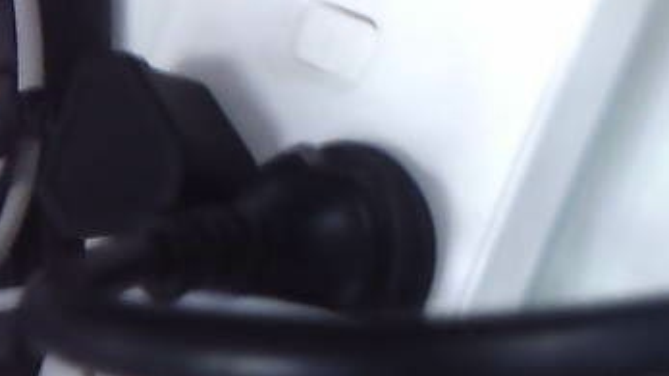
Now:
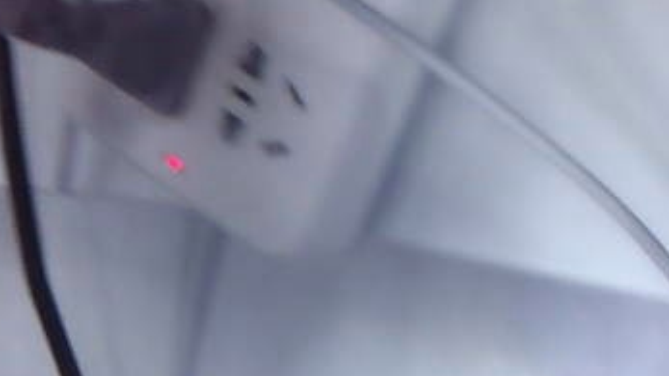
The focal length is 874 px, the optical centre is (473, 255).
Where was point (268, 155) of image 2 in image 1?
out of view
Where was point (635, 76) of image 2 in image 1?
out of view
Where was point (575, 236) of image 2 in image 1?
out of view
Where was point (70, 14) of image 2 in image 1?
out of view
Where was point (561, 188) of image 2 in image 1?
out of view
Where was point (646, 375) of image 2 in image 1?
out of view
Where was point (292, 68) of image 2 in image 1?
out of view
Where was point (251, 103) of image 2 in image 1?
out of view
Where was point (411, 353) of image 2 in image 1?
out of view
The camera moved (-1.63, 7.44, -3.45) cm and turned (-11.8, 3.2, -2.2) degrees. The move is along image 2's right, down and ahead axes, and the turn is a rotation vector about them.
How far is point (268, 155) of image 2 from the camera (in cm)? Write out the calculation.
Match in image 1: out of view, so can't triangulate
Depth by eye ≈ 20.5 cm
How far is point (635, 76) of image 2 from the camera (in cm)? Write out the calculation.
Match in image 1: out of view, so can't triangulate
Depth by eye ≈ 19.4 cm
